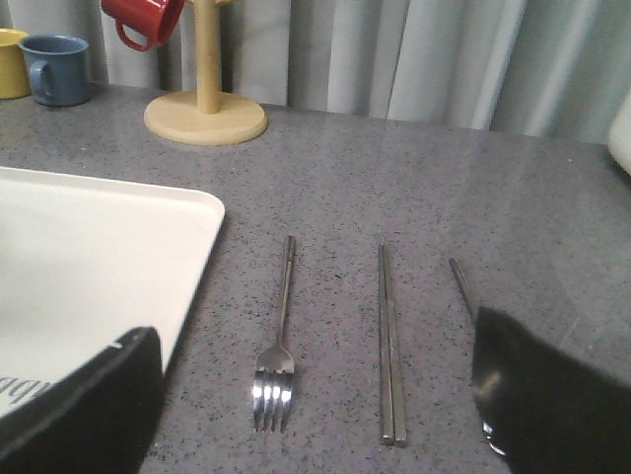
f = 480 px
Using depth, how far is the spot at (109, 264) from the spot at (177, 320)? 8.4 cm
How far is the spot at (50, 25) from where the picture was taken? 65.6 cm
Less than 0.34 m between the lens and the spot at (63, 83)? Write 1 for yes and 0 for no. 0
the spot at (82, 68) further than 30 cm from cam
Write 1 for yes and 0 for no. 1
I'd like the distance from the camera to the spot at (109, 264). 37.4 cm
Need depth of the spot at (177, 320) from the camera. 33.2 cm
